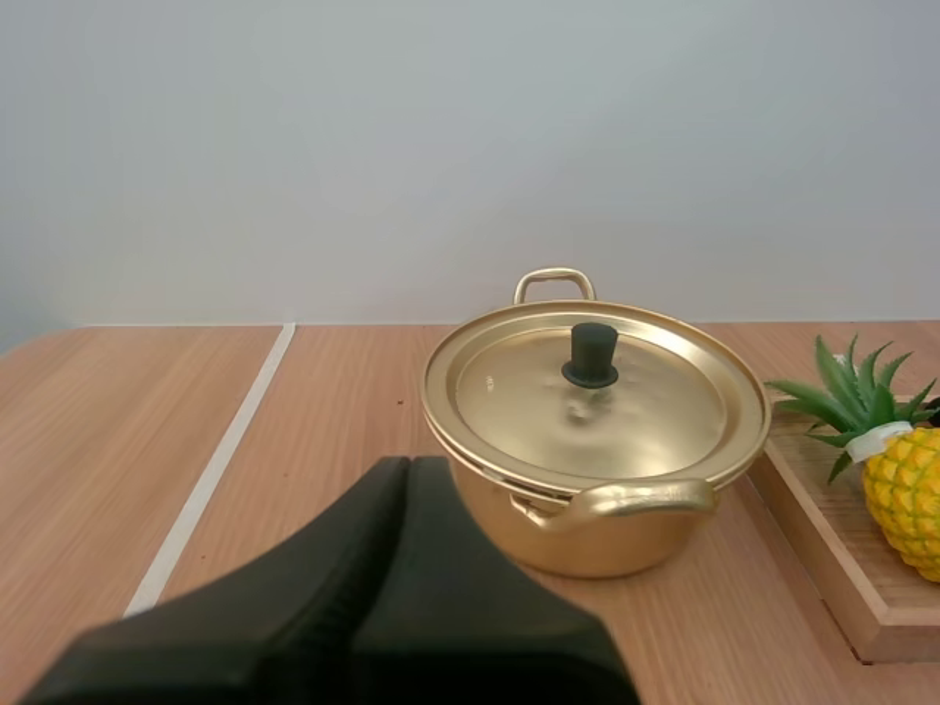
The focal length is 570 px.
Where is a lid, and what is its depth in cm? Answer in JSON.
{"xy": [566, 397], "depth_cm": 27.3}
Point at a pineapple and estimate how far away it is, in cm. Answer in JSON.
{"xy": [857, 403], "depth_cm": 30.5}
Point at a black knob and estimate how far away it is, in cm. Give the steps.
Position in the image: (589, 367)
Endpoints: (590, 323), (590, 388)
Size in pixels = 388 - 323 = 65 px
Physical size ≈ 3.2 cm
Distance from the camera = focal length * physical size / size in pixels = 570 * 3.2 / 65 = 28.1 cm
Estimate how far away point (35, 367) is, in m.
0.432
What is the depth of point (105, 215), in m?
0.442
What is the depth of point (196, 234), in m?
0.453
